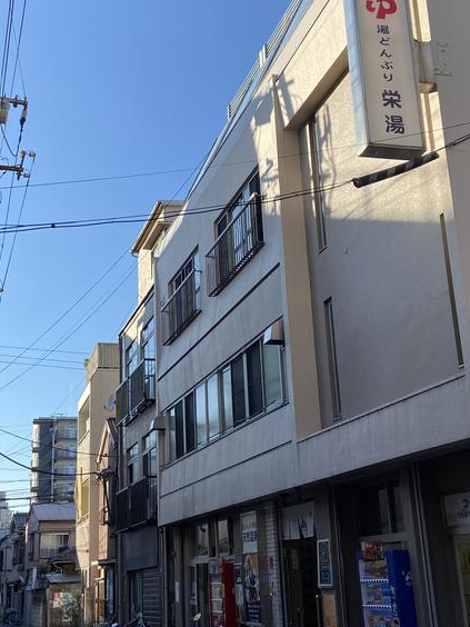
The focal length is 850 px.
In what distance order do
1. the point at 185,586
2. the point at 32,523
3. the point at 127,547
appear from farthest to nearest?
the point at 32,523 → the point at 127,547 → the point at 185,586

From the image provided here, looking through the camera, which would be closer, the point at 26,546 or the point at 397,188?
the point at 397,188

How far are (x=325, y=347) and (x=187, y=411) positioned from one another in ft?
28.1

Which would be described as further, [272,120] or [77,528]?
[77,528]

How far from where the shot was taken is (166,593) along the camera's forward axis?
951 inches

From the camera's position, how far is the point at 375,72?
10.8m

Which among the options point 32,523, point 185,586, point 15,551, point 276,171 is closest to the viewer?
point 276,171

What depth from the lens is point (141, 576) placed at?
2791cm

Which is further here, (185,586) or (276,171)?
(185,586)

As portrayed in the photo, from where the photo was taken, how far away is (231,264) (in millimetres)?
18873

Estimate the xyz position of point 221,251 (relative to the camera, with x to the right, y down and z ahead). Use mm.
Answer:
(-320, -1436, 19665)

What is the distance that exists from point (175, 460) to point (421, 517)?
12.9 m

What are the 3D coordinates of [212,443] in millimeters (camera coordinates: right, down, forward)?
(-538, 3055, 20094)

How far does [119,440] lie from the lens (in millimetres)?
32583

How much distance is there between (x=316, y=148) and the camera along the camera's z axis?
15486 millimetres

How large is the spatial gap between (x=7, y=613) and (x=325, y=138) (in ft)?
207

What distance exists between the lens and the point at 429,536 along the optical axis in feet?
37.4

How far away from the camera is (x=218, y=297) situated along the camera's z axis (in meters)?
19.9

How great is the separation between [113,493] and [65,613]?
622 inches

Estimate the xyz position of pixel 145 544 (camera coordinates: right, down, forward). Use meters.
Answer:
(-2.87, 7.30, 26.87)

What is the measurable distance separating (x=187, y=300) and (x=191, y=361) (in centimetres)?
167

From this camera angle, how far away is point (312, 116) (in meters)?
15.7

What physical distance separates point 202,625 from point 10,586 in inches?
2324
